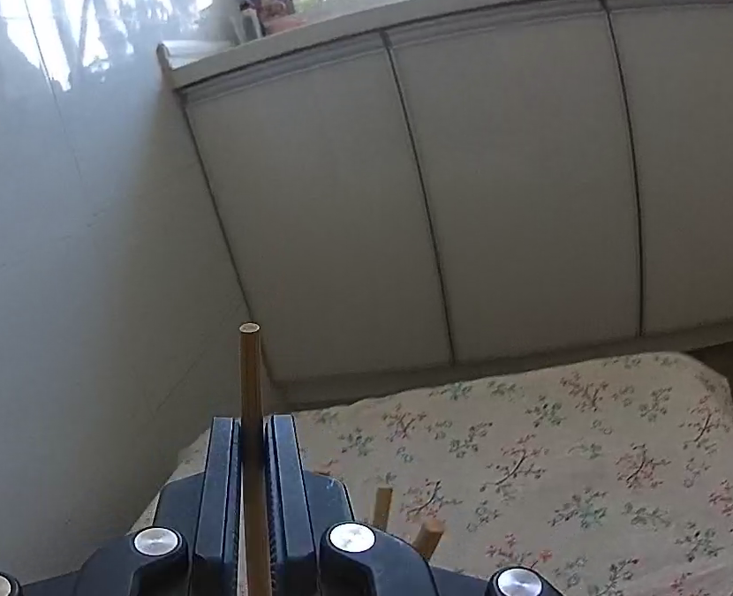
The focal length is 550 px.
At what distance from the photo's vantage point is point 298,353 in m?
1.155

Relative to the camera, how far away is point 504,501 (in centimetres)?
44.7

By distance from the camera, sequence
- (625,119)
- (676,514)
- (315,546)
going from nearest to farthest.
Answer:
(315,546) → (676,514) → (625,119)

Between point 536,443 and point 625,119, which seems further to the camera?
point 625,119

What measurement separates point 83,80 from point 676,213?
1.047 m

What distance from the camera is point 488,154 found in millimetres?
921

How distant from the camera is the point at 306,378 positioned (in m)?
1.179

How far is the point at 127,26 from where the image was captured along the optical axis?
2.604 feet

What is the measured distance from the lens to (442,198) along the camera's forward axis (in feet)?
3.173

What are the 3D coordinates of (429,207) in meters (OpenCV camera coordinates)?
(0.118, -0.163, 0.976)

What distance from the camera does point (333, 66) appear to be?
2.925 feet

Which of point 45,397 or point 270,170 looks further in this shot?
point 270,170

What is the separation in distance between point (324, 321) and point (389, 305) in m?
0.140

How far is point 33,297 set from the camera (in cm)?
54.4

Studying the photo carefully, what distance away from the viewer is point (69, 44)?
2.103 ft

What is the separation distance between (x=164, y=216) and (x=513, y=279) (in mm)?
646

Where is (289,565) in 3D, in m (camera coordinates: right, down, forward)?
(-0.010, 0.041, 0.075)

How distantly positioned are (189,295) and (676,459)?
778 mm

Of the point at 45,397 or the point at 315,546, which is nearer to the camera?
the point at 315,546

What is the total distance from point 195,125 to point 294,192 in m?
0.232

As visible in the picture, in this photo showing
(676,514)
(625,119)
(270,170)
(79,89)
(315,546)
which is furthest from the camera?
(270,170)

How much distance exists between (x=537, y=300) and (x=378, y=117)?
0.455 metres

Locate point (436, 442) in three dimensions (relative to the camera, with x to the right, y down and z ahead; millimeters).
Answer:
(75, 146, 538)
